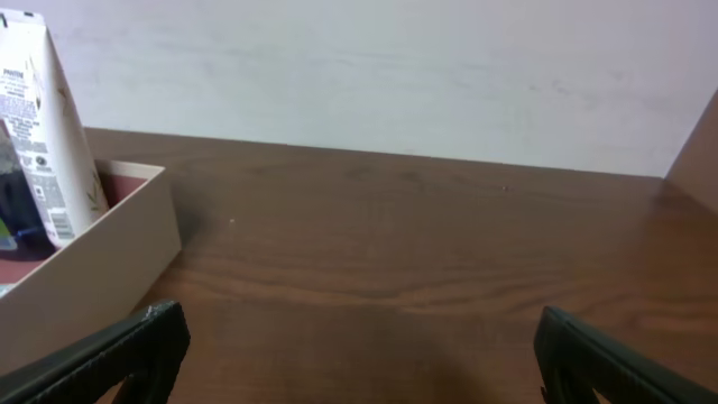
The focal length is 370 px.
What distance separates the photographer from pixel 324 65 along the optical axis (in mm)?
549

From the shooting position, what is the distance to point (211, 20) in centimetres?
52.1

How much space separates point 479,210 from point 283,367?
1.084ft

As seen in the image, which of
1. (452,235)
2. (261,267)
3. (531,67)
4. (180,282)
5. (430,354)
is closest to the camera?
(430,354)

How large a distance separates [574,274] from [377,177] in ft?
0.914

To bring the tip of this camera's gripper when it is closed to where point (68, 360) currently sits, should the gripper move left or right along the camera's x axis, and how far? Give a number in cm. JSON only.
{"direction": "left", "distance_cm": 4.9}

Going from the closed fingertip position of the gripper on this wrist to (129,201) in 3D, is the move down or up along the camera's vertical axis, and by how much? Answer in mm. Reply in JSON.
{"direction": "up", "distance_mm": 34}

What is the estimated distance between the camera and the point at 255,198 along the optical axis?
0.461 metres

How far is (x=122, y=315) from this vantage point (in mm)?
281

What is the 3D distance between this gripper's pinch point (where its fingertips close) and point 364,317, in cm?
22.9

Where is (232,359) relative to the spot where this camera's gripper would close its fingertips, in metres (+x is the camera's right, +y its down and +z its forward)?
(-0.091, 0.083, 0.174)

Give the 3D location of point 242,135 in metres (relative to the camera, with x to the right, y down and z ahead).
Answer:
(-0.189, -0.109, 0.611)

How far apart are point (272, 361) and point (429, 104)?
1.473 ft

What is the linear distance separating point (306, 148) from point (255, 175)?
0.403 ft

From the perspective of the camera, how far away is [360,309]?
321mm

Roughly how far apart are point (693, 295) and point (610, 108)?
32.6 cm

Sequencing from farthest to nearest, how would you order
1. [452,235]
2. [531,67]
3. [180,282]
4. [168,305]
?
[531,67] → [452,235] → [180,282] → [168,305]

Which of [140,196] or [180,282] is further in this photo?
[180,282]

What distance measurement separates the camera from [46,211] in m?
0.297

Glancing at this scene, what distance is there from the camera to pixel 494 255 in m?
0.405

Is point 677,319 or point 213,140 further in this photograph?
point 213,140

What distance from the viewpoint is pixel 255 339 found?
285 millimetres

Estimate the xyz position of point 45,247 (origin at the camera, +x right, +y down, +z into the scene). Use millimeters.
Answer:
(-284, 43, 330)

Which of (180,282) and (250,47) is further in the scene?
(250,47)

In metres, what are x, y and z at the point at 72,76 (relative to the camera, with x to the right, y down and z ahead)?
(-0.446, -0.195, 0.567)

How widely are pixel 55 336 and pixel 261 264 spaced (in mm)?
168

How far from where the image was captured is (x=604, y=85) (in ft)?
1.848
